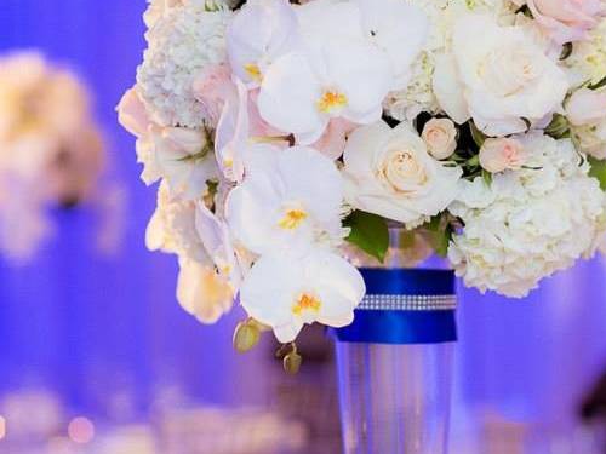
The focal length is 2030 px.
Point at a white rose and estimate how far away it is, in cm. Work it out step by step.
Pixel: (499, 76)
Edges: (452, 47), (556, 109)
Span in pixels = √((556 − 452)² + (109 − 47)²) = 121 px
Physical span ≈ 9.7 cm
Depth = focal length × physical span ÷ span in pixels = 2030 × 9.7 ÷ 121 = 162.7 cm
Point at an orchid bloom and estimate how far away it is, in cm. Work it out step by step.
Pixel: (302, 292)
Edges: (240, 296), (365, 287)
Span in pixels = √((365 − 240)² + (296 − 287)²) = 125 px
Physical span ≈ 9.8 cm
Depth = focal length × physical span ÷ span in pixels = 2030 × 9.8 ÷ 125 = 159.2 cm
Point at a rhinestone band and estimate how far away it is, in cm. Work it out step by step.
Pixel: (409, 303)
Edges: (356, 308), (457, 302)
Span in pixels = √((457 − 356)² + (308 − 302)²) = 101 px
Physical span ≈ 8.8 cm
Depth = focal length × physical span ÷ span in pixels = 2030 × 8.8 ÷ 101 = 176.9 cm
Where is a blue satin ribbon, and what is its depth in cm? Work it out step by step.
Pixel: (402, 319)
Edges: (332, 329), (455, 293)
Span in pixels = √((455 − 332)² + (329 − 293)²) = 128 px
Physical span ≈ 11.1 cm
Depth = focal length × physical span ÷ span in pixels = 2030 × 11.1 ÷ 128 = 176.0 cm
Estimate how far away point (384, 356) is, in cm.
176.9
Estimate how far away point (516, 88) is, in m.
1.618
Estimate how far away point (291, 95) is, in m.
1.577
